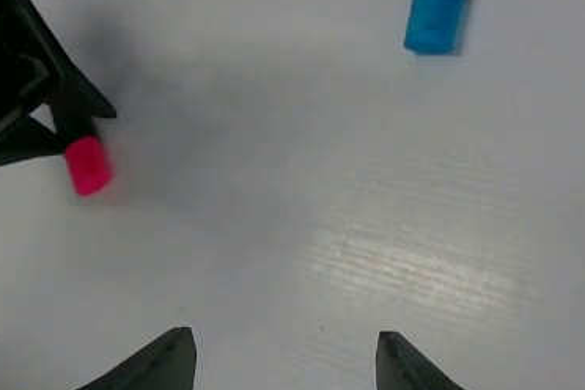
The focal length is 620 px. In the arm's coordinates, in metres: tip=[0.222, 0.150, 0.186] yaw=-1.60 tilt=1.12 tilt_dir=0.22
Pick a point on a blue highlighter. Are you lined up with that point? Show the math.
Blue highlighter: at (437, 0)
Going straight down, the gripper lands at: (456, 364)
Error right in the image ≈ 0.003 m
Error up in the image ≈ 0.182 m
Image right, in the arm's axes = (cos(yaw), sin(yaw)) = (cos(-1.60), sin(-1.60)) = (-0.029, -1.000)
Image up, in the arm's axes = (-sin(yaw), cos(yaw)) = (1.000, -0.029)
Move = error right · image right + error up · image up = 0.003 · (-0.029, -1.000) + 0.182 · (1.000, -0.029) = (0.182, -0.008) m
Goal = tip + move = (0.222, 0.150) + (0.182, -0.008) = (0.404, 0.142) m
Distance to move = √(0.182² + (-0.008)²) = 0.182 m
Lined up (within 0.02 m)? 0.182 ≥ 0.02, so no
